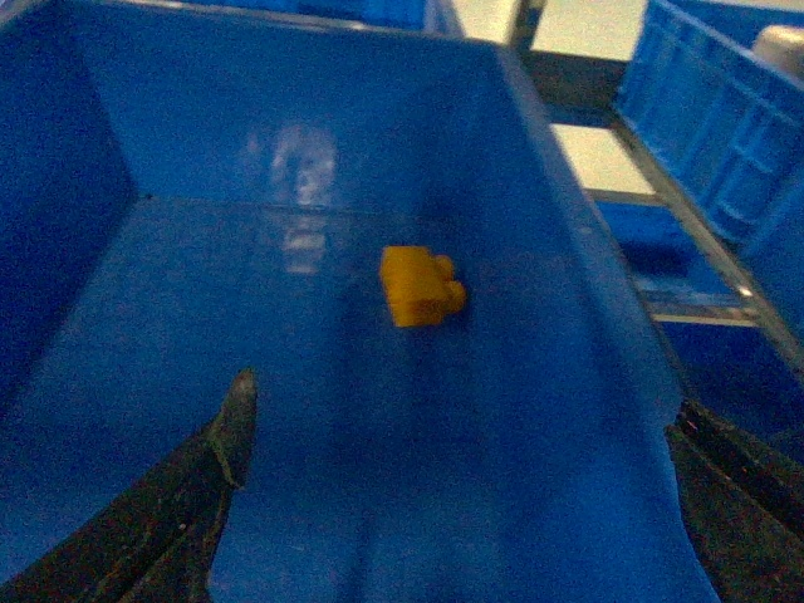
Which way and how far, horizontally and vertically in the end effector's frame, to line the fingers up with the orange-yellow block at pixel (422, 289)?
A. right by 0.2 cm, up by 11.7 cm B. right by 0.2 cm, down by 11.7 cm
B
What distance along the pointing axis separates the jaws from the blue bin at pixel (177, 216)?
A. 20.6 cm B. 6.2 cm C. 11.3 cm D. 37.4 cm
D
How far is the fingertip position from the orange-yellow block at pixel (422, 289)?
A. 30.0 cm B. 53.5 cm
A
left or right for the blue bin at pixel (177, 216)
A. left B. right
A
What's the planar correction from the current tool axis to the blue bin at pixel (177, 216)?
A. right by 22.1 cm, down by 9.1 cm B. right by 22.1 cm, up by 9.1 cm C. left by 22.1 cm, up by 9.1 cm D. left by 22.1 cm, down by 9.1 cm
D
